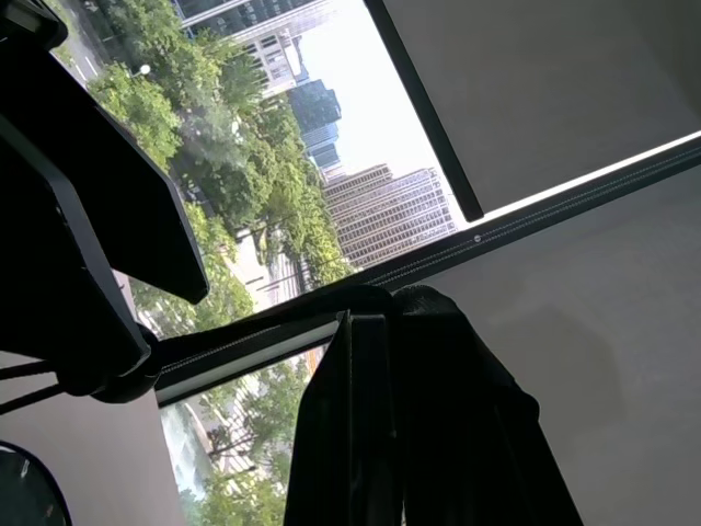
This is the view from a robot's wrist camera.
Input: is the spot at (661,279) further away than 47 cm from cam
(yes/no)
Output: yes
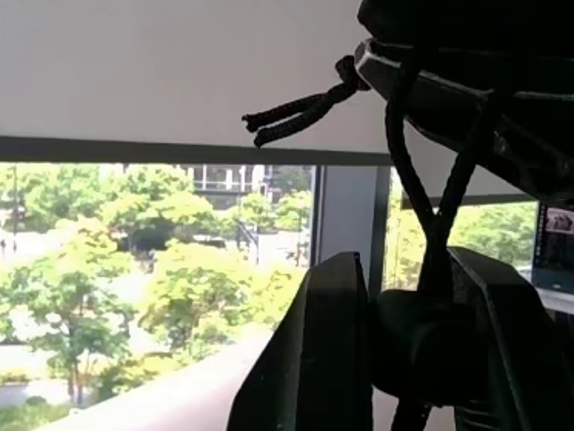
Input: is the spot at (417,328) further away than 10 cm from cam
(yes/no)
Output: no
